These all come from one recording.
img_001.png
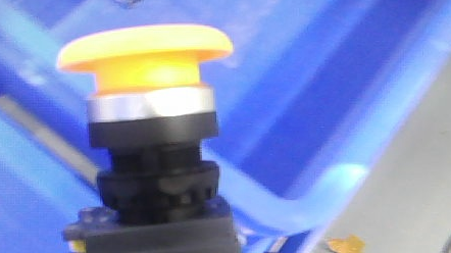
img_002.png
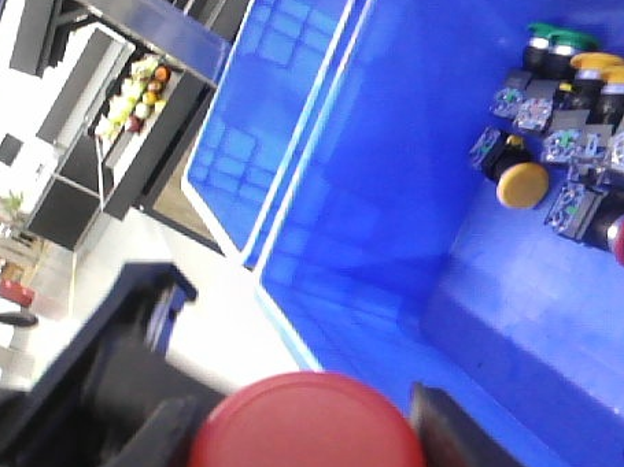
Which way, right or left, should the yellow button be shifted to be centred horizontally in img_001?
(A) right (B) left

A

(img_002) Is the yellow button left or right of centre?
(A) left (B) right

B

